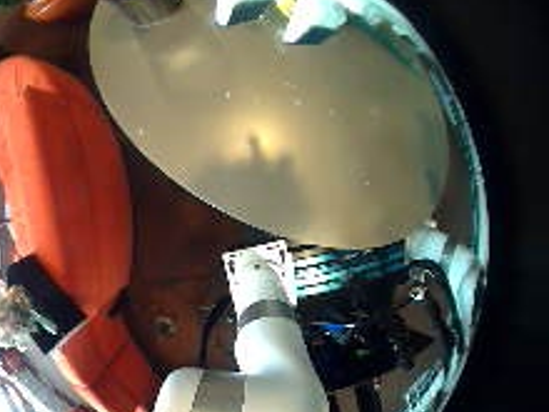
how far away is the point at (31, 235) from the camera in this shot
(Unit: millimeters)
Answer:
259 millimeters
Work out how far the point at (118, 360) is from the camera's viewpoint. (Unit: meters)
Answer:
0.714 meters
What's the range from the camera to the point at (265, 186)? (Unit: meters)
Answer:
0.304 meters
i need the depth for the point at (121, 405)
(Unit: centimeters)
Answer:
54.0 centimeters
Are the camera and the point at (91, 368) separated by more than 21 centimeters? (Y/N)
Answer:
Y
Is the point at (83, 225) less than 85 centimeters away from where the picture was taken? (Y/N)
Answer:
Y
